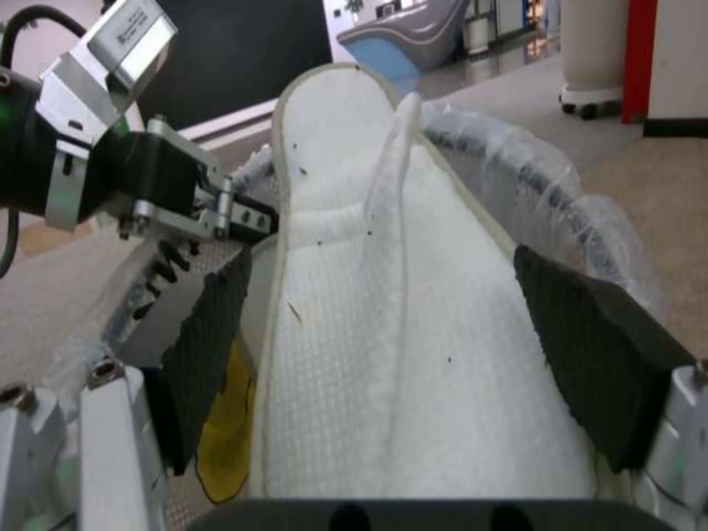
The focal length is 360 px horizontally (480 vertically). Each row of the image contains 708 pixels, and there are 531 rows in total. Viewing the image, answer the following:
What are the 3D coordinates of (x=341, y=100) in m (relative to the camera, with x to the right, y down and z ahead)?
(-0.009, -0.073, 0.211)

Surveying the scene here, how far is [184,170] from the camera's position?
191 mm

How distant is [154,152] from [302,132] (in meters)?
0.073

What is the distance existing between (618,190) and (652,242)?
10.72 inches

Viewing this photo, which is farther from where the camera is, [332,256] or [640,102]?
[640,102]

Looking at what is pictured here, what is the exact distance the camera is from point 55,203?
170 millimetres

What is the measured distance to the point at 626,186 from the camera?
97.0 cm

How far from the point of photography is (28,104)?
16.1 cm

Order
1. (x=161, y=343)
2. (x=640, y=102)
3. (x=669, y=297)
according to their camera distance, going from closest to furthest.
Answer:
(x=161, y=343)
(x=669, y=297)
(x=640, y=102)

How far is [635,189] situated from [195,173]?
1.125 metres

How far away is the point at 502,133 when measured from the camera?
7.73 inches

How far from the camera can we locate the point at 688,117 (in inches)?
43.76

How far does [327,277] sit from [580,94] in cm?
182.6

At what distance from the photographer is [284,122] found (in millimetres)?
200

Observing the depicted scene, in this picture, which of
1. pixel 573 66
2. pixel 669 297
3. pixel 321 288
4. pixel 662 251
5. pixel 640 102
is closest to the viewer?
pixel 321 288

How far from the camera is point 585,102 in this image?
1.553 metres

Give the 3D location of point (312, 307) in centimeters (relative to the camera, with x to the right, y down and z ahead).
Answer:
(-1.7, 1.2, 13.4)

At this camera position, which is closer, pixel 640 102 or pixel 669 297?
pixel 669 297

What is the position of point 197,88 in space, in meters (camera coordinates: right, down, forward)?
(-1.966, -1.638, 4.386)

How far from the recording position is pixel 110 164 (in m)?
0.174

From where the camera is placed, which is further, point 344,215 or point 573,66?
point 573,66

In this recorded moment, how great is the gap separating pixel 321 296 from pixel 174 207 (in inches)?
4.03

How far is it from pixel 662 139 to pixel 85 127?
1.529 meters
